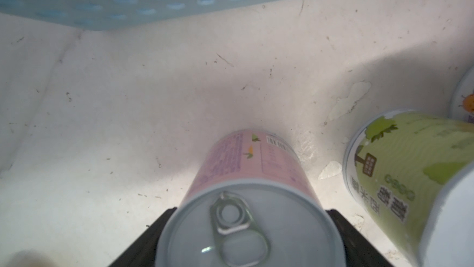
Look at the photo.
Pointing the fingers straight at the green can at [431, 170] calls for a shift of 7cm to the right and 4cm up.
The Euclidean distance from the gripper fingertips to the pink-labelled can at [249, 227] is 3cm.
